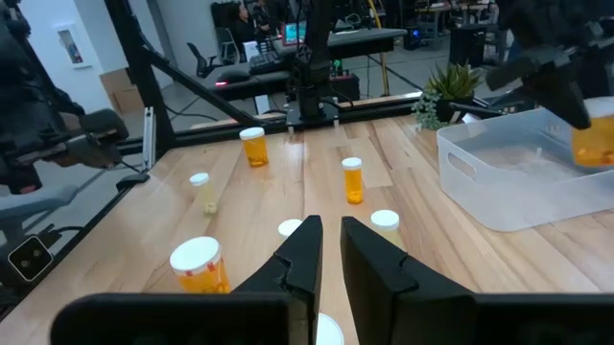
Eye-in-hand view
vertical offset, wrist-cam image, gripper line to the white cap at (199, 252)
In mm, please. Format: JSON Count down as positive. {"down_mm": 109}
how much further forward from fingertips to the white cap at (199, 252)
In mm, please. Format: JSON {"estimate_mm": 142}
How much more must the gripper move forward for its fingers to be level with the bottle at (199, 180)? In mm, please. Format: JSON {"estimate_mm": 308}
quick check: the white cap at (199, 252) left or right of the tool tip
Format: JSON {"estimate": "left"}
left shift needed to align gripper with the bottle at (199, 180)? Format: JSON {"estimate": true}
